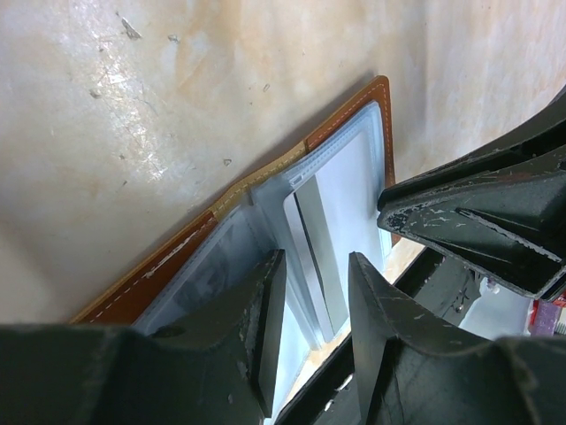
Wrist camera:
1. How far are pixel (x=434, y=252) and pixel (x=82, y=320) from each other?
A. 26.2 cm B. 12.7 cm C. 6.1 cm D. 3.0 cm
A. 26.2 cm
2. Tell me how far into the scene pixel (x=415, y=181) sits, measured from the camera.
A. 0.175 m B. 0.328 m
A. 0.175 m
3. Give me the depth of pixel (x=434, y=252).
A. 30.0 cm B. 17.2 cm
A. 30.0 cm
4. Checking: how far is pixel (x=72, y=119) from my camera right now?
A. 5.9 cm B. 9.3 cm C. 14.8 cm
B. 9.3 cm
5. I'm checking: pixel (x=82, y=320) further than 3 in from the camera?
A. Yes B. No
A. Yes
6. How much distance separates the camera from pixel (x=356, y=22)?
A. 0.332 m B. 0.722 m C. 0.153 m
C. 0.153 m
